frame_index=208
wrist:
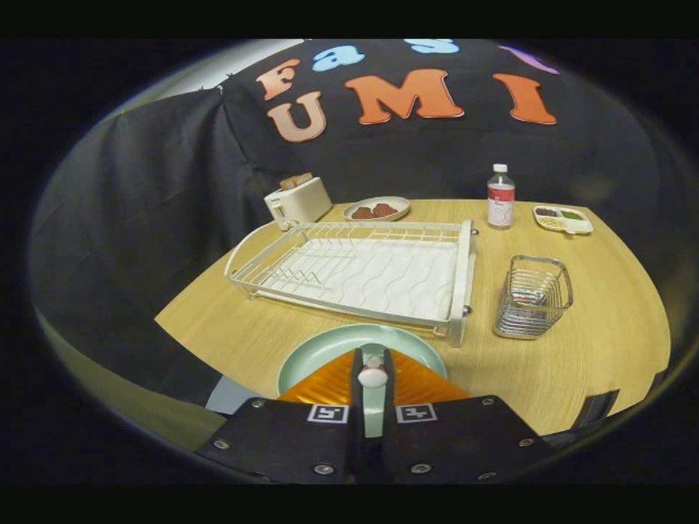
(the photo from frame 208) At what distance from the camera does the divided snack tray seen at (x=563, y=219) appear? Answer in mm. 403
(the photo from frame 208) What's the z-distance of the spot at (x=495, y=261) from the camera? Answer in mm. 397
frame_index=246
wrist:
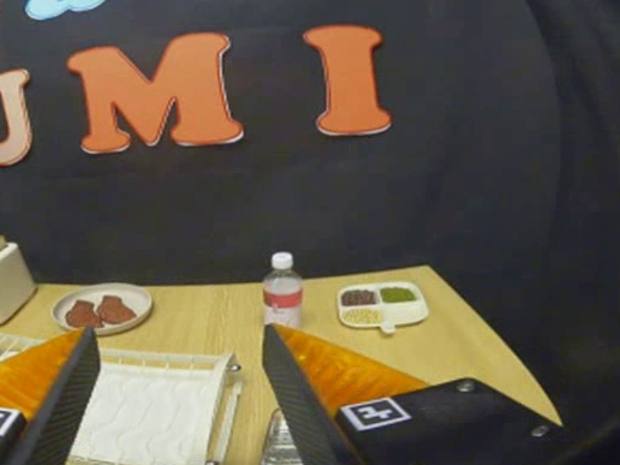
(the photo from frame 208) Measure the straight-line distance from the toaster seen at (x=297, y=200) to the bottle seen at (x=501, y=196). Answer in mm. 558
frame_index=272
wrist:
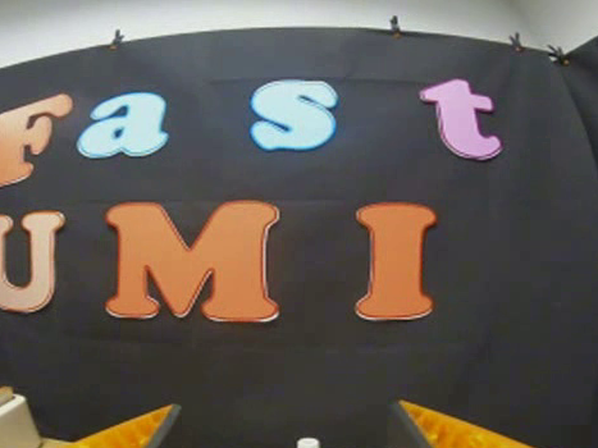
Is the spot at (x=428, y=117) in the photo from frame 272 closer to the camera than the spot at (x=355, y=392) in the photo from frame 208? no
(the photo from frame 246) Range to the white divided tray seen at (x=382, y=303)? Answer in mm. 707
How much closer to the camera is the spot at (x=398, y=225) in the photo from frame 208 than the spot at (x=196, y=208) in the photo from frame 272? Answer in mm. 376
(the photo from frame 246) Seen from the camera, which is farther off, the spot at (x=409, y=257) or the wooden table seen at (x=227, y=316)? spot at (x=409, y=257)
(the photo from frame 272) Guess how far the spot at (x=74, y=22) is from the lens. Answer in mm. 1208
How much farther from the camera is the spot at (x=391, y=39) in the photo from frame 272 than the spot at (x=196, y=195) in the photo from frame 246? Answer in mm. 161
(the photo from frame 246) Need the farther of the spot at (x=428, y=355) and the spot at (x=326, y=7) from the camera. spot at (x=326, y=7)
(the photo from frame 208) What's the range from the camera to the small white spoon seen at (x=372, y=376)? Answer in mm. 101
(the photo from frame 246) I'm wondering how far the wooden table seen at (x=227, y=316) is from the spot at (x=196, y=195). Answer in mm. 308
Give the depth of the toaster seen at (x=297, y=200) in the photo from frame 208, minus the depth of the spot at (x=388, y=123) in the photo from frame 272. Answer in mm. -207
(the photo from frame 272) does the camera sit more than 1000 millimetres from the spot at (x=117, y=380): no
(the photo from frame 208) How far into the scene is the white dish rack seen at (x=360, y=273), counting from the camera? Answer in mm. 467
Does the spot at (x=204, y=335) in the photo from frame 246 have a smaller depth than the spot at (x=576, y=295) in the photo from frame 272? yes
